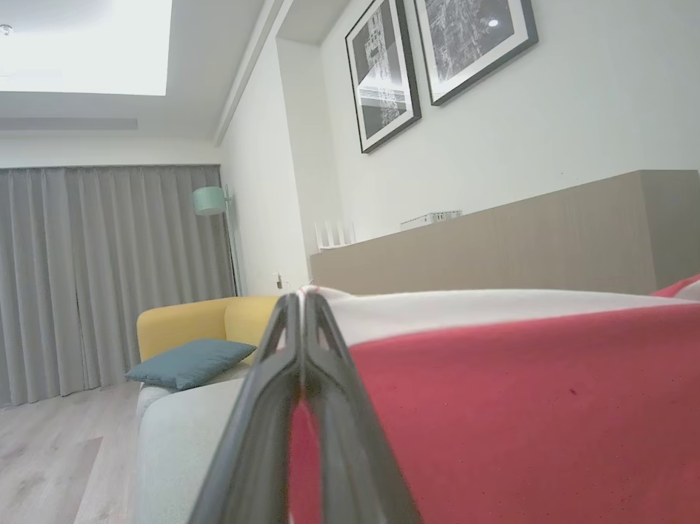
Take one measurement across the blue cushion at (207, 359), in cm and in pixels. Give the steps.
Real span ≈ 51.2 cm
Edges: (144, 384), (247, 344)
Apparent span = √((247 − 144)² + (384 − 344)²) = 110 px
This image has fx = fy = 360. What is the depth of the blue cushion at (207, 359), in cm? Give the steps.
Distance = focal length × real span ÷ apparent span = 360 × 51.2 ÷ 110 = 167.6 cm
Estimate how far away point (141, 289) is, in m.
3.50
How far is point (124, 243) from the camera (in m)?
3.46
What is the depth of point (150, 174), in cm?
361.3
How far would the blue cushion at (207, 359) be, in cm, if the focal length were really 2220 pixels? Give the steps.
Distance = focal length × real span ÷ apparent span = 2220 × 51.2 ÷ 110 = 1033.3 cm
